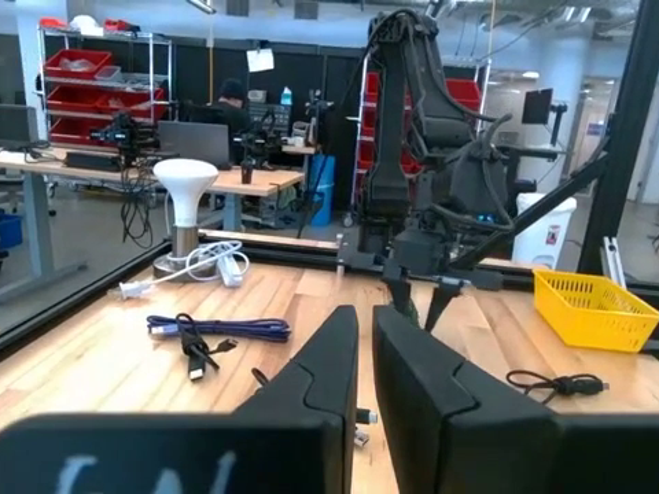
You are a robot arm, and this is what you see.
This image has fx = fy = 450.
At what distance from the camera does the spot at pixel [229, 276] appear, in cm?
66.3 centimetres.
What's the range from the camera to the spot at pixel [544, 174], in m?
3.478 metres.
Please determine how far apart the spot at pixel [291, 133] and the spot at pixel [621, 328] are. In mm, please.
4013 millimetres.
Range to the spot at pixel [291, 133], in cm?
430.5 centimetres.
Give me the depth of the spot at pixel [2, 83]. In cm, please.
435.2 centimetres.
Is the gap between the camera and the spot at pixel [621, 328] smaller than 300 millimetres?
No.
